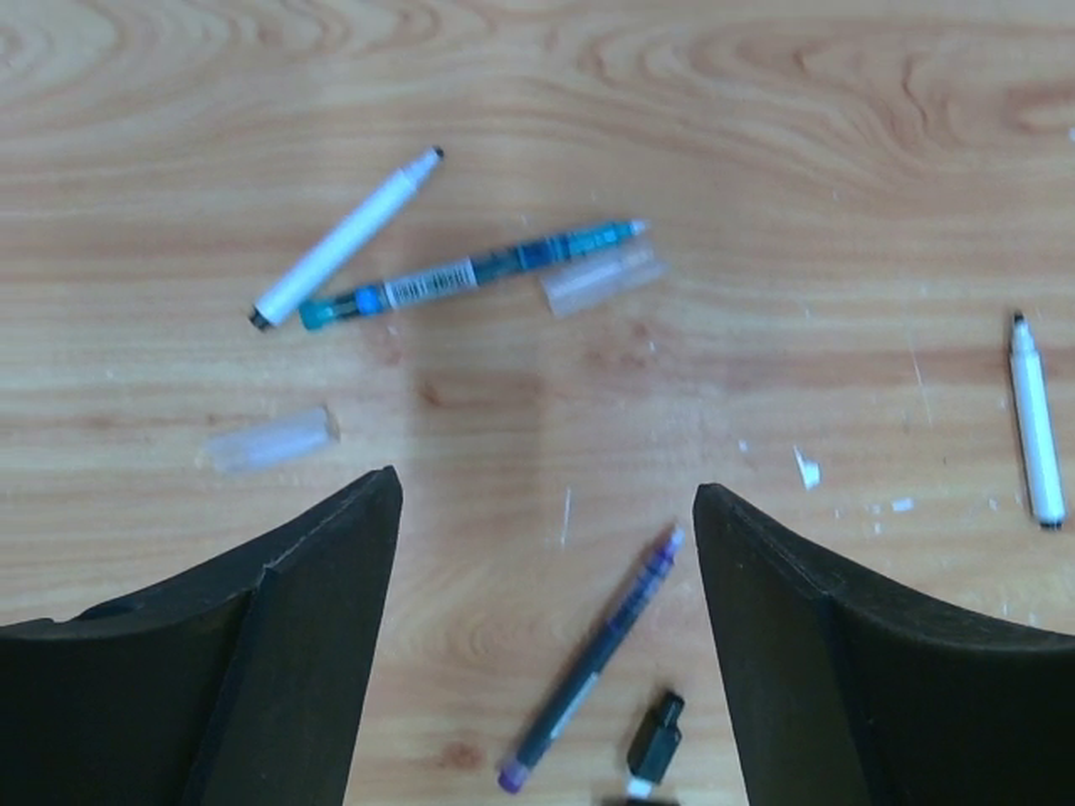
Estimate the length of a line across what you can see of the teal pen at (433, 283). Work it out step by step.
Physical size: about 12.0 cm
Edges: (303, 319), (645, 225)
Size in pixels = sqrt((645 - 303)^2 + (319 - 225)^2) = 355 px
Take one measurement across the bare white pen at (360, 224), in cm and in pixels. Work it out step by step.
Physical size: about 8.4 cm
Edges: (256, 324), (439, 149)
Size in pixels = sqrt((439 - 256)^2 + (324 - 149)^2) = 253 px
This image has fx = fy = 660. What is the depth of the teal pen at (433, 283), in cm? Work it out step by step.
Depth = focal length * physical size / size in pixels = 660 * 12.0 / 355 = 22.3 cm
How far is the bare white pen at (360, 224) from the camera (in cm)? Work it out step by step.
Depth = focal length * physical size / size in pixels = 660 * 8.4 / 253 = 21.9 cm
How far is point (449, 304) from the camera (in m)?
0.229
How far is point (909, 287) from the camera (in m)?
0.242
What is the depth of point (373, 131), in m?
0.219
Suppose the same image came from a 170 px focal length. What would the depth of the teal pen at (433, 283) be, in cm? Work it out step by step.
Depth = focal length * physical size / size in pixels = 170 * 12.0 / 355 = 5.7 cm
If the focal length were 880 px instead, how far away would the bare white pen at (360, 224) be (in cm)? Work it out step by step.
Depth = focal length * physical size / size in pixels = 880 * 8.4 / 253 = 29.2 cm
